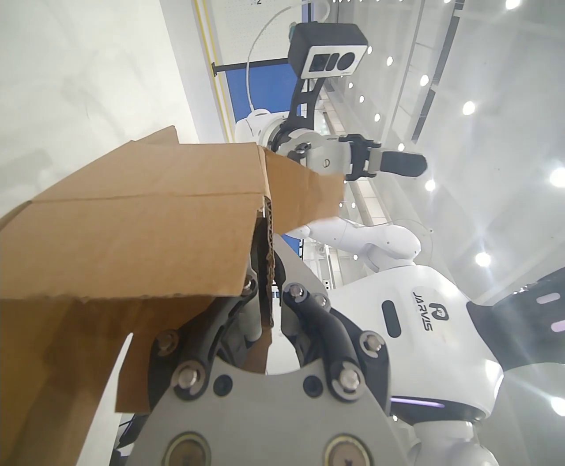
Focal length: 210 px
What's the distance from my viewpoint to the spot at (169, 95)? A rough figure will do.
45 centimeters.
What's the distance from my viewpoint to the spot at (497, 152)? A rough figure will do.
302 centimeters.
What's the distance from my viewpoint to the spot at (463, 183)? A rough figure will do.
364 centimeters.
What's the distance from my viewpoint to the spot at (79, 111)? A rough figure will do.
24 centimeters.
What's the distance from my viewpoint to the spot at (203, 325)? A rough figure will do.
7 centimeters.
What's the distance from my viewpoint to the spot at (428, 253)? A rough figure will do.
424 centimeters.
